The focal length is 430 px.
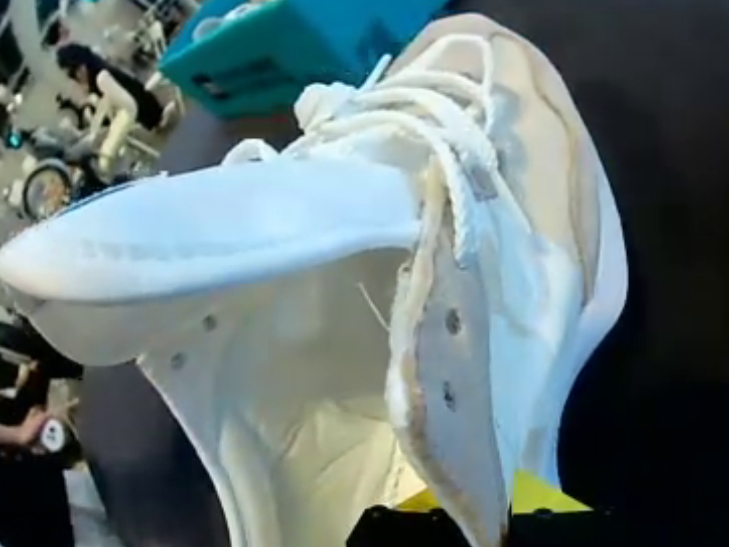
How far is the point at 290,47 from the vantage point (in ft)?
1.067

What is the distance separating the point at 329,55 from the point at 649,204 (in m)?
0.267

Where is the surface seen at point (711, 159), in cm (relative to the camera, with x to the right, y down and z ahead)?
(19.4, -7.4, 17.9)

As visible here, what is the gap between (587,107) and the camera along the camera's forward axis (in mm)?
242

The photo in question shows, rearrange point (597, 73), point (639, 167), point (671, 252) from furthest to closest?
point (597, 73)
point (639, 167)
point (671, 252)

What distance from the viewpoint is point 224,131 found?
22.56 inches

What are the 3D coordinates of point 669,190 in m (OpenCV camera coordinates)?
(0.168, -0.053, 0.192)

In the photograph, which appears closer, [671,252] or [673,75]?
[671,252]

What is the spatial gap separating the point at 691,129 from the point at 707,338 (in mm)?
134

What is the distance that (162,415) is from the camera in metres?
0.450

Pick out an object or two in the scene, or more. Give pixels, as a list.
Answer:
- white shoe (427, 280)

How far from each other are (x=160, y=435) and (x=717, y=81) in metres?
0.629

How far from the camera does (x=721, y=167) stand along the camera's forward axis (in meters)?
0.174

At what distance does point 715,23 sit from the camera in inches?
7.80

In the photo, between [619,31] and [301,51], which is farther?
[301,51]

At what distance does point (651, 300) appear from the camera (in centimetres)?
18.2

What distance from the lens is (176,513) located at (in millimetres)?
391

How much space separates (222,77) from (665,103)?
447 millimetres
